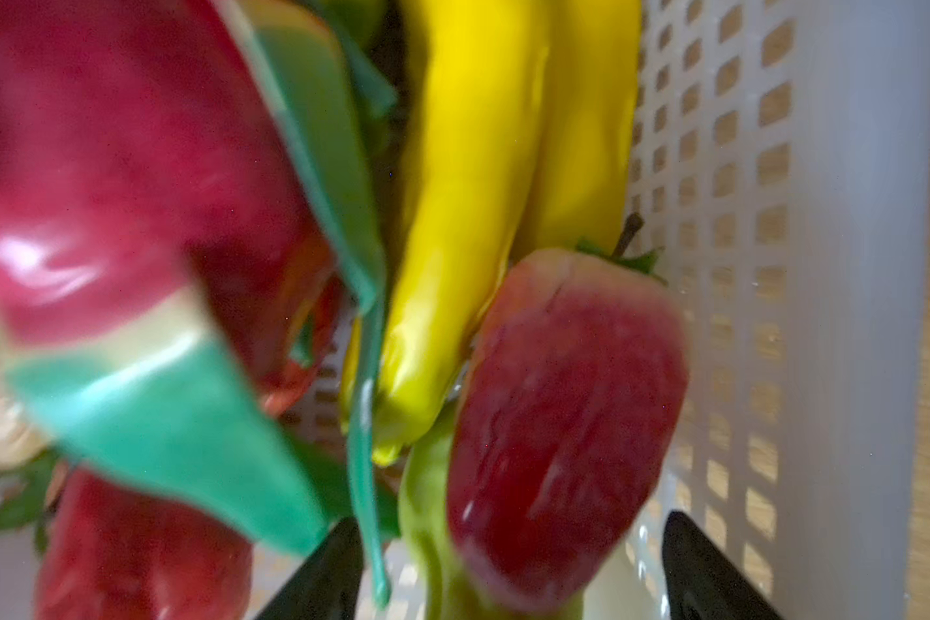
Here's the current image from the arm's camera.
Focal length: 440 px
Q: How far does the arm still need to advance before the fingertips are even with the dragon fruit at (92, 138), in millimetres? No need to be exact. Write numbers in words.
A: six millimetres
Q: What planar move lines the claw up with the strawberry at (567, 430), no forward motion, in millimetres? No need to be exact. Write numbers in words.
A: thirteen millimetres right; twenty-five millimetres up
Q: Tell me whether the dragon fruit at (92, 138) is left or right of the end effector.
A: left
